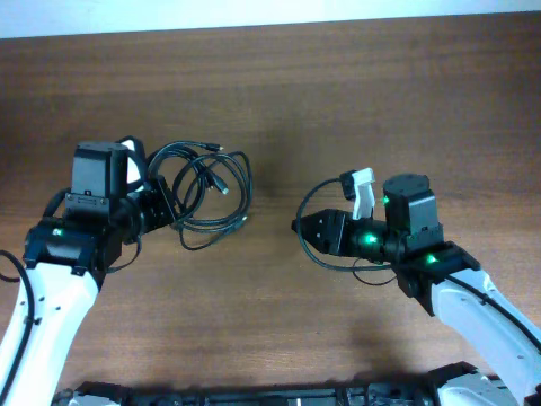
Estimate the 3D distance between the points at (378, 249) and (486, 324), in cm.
20.6
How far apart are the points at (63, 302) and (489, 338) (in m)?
0.42
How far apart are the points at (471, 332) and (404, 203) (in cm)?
17.2
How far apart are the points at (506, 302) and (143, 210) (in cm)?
43.2
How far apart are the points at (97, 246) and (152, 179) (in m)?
0.17
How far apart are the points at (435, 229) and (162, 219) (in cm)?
35.1
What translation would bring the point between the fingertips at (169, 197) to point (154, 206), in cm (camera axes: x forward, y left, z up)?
-10.2, 0.4, -1.3
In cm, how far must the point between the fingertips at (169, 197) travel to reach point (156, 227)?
10.4
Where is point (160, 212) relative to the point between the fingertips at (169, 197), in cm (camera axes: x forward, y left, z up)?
-10.3, -0.3, -2.0
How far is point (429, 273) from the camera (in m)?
0.61
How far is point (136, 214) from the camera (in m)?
0.64
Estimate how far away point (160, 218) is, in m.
0.68
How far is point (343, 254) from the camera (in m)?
0.73
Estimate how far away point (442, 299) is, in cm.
58.6
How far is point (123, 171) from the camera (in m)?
0.59
